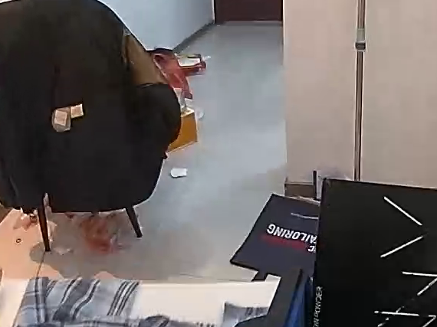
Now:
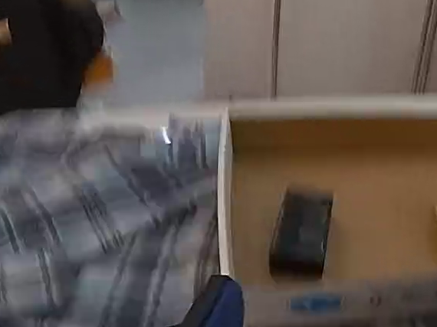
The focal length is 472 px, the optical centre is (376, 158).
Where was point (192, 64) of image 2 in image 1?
[276, 125]
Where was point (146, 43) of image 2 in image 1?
[231, 100]
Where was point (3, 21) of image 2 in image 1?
[76, 105]
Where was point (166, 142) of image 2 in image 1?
out of view
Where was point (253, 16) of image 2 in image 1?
[334, 90]
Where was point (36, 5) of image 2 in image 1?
[108, 87]
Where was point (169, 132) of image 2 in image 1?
out of view
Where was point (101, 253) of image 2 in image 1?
out of view
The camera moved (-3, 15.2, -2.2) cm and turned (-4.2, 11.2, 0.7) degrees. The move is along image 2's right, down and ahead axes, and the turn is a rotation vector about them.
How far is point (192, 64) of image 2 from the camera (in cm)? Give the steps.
In image 1: (276, 125)
Lens distortion: too large to triangulate
Depth ≈ 228.1 cm
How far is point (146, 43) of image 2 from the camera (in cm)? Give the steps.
In image 1: (231, 100)
Lens distortion: too large to triangulate
Depth ≈ 245.8 cm
